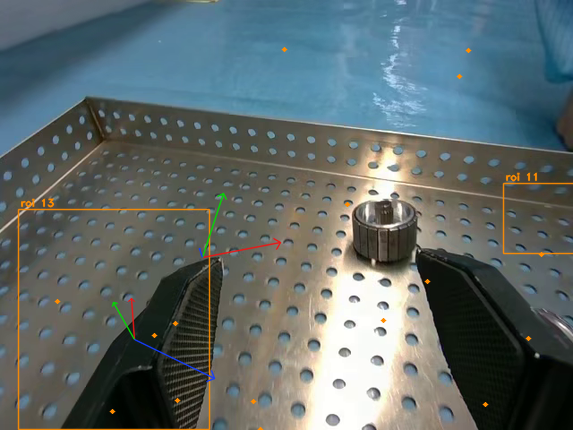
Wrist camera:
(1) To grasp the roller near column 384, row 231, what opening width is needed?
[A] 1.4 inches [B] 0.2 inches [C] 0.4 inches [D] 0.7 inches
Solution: A
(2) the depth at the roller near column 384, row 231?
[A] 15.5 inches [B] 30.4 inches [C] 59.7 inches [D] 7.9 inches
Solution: D
